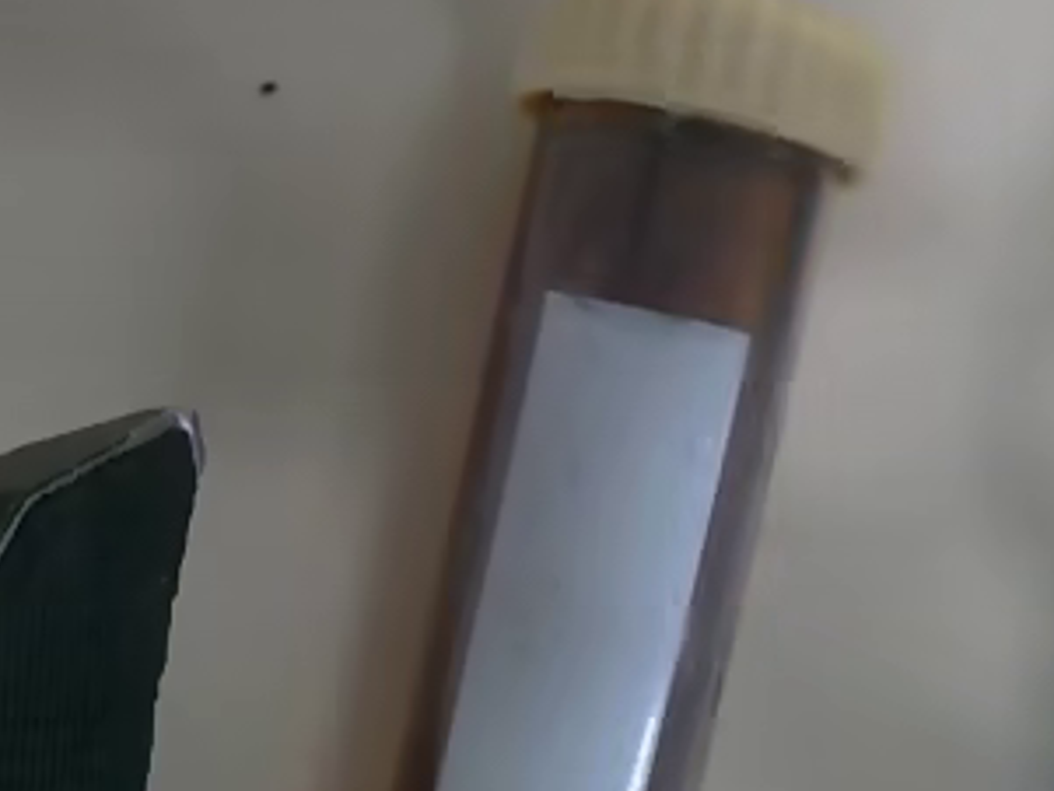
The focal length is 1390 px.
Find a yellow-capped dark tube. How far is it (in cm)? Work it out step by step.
Pixel: (698, 99)
Opposite edges: (452, 540), (737, 611)
Size in the image = √((737 − 452)² + (611 − 540)²) = 294 px
Actual size ≈ 2.9 cm
Distance = focal length × actual size / size in the image = 1390 × 2.9 / 294 = 13.7 cm
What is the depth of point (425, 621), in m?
0.15
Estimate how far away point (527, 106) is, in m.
0.14
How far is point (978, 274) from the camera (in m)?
0.16
